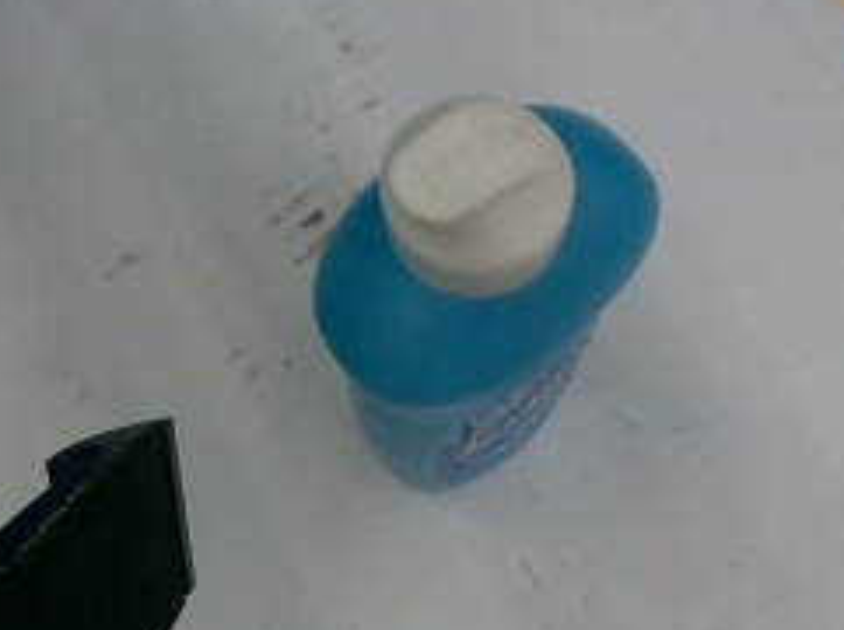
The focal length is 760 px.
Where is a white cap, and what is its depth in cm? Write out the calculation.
Pixel: (481, 176)
Endpoints: (476, 99), (476, 295)
Span in the image = 295 − 99 = 196 px
Physical span ≈ 3.2 cm
Depth = focal length × physical span ÷ span in the image = 760 × 3.2 ÷ 196 = 12.4 cm
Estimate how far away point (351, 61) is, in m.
0.346
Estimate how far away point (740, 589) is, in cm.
29.7
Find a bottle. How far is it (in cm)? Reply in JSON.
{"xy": [492, 239], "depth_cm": 12.2}
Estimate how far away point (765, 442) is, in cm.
31.0
